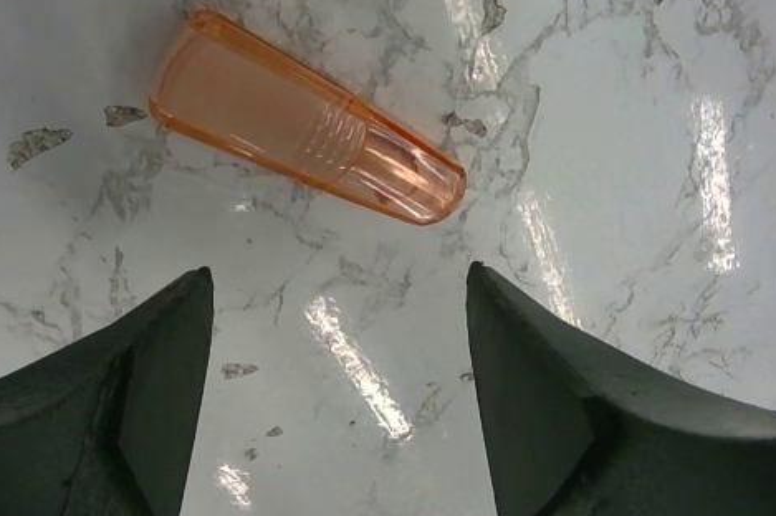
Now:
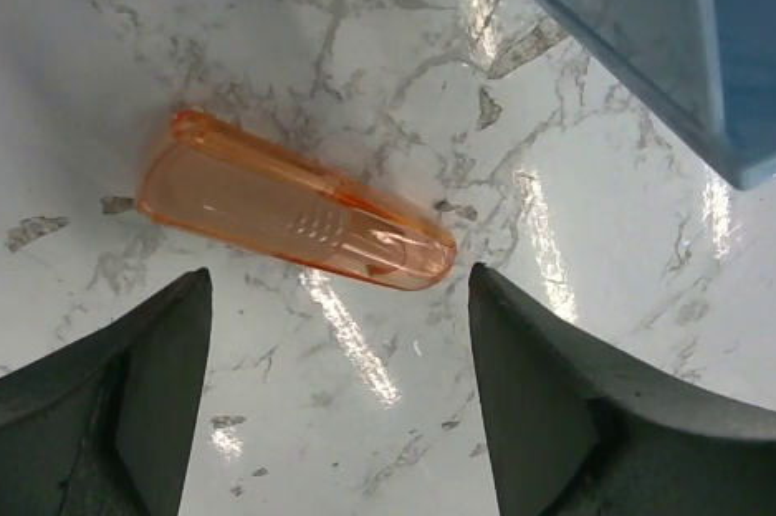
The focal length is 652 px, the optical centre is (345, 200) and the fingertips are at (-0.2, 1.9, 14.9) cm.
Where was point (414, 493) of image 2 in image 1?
[435, 458]
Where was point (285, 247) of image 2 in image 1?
[296, 163]
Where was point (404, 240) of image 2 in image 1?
[414, 162]
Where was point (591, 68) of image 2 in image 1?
out of view
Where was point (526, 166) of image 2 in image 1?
[533, 75]
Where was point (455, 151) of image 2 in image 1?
[461, 57]
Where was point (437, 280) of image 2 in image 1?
[449, 211]
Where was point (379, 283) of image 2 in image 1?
[391, 213]
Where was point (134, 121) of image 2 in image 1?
[137, 21]
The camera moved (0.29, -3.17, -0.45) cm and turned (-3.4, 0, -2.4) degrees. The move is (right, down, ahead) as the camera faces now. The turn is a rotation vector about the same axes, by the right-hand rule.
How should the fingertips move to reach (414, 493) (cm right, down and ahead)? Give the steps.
In image 1: (435, 458)
Lens distortion: small
Corrected for the turn = (435, 458) rotated by (3.4, 0, 2.4) degrees = (423, 418)
Shift in y = 418 − 493 = -75 px
Pixels from centre = 418 − 200 = 218 px
Depth = (focal length × move down − pixels from centre × move ahead) ÷ shift = (652 × (-3.17) − 218 × (-0.45)) ÷ (-75) = (-2066.84 − (-98.1)) ÷ (-75) = -1968.74 ÷ (-75) = 26.2 cm
Right of the camera = (x − centre x) × depth ÷ focal length = (414 − 345) × 26.2 ÷ 652 = 2.8 cm
Down from the camera = (y − centre y) × depth ÷ focal length = (493 − 200) × 26.2 ÷ 652 = 11.8 cm
From the fingertips = (right, down, depth) − fingertips = (2.8, 11.8, 26.2) − (-0.2, 1.9, 14.9) = (3.0, 9.9, 11.3) cm
Between the fingers? no
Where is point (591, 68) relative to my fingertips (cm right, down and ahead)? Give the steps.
In image 1: out of view, so can't triangulate
Estimated depth ≈ 16.0 cm
Right of the camera = (x − centre x) × depth ÷ focal length = (591 − 345) × 16.0 ÷ 652 = 6.0 cm
Down from the camera = (y − centre y) × depth ÷ focal length = (68 − 200) × 16.0 ÷ 652 = -3.2 cm
From the fingertips = (right, down, depth) − fingertips = (6.0, -3.2, 16.0) − (-0.2, 1.9, 14.9) = (6.2, -5.1, 1.1) cm
Between the fingers? no
